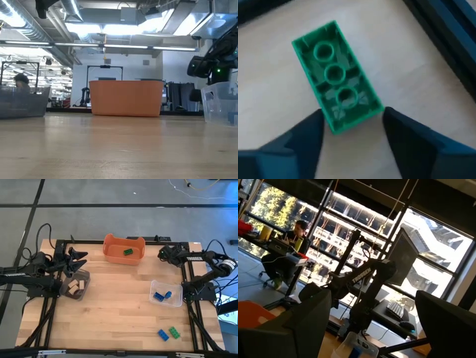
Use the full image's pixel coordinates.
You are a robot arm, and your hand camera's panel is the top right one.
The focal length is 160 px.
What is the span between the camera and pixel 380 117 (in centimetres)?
10.6

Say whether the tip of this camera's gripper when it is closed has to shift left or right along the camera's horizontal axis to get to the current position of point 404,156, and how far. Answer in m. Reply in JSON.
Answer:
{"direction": "right", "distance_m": 0.024}

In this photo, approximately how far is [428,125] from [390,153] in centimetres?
2.9

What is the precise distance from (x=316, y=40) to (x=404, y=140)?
77mm

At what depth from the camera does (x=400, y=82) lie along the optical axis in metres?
0.109

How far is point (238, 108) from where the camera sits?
0.339 ft

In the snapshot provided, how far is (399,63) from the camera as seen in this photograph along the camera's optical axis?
11.1 cm

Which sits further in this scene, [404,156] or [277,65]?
[277,65]

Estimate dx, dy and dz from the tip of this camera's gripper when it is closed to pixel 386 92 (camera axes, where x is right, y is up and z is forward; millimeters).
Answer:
(20, 16, -2)

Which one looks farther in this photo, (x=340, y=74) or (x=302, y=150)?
(x=340, y=74)

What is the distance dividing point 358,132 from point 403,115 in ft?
0.100

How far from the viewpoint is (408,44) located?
11.3 centimetres

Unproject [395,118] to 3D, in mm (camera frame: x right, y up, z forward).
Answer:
(20, -16, 90)

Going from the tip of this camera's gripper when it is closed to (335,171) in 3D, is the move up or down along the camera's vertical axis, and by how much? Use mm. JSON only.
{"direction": "down", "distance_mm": 33}

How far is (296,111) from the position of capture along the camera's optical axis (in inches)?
4.11

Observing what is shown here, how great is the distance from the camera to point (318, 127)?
0.084 metres

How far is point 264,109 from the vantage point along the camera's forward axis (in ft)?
0.340

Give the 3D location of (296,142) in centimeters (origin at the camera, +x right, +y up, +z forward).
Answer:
(-2.4, -2.1, 6.1)

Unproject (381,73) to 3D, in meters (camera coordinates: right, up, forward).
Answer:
(0.016, 0.011, 0.110)

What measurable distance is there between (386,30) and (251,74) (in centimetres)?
10.1

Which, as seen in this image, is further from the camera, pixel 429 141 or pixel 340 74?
pixel 340 74

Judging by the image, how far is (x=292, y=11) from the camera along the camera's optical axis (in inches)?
4.46

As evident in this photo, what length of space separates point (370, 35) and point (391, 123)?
6.0cm

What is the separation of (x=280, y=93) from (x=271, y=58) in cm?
2.7

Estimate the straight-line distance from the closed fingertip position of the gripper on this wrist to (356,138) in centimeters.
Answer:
1.5
